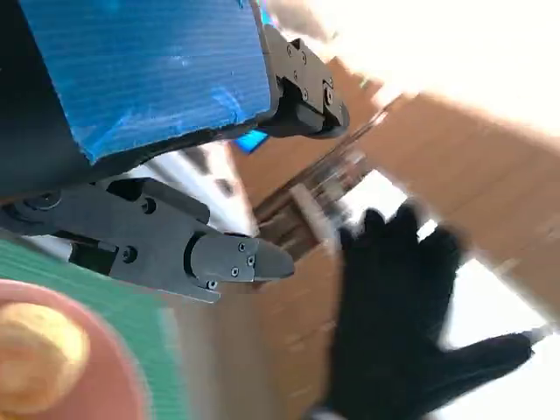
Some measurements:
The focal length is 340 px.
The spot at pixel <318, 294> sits 8.9 feet from the camera.
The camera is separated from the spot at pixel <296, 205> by 11.8 feet.
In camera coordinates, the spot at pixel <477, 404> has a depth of 6.0 feet.
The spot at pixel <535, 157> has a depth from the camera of 8.2 feet.
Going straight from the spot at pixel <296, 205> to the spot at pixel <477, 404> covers 7.4 feet.
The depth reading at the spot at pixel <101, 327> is 1.0 feet.
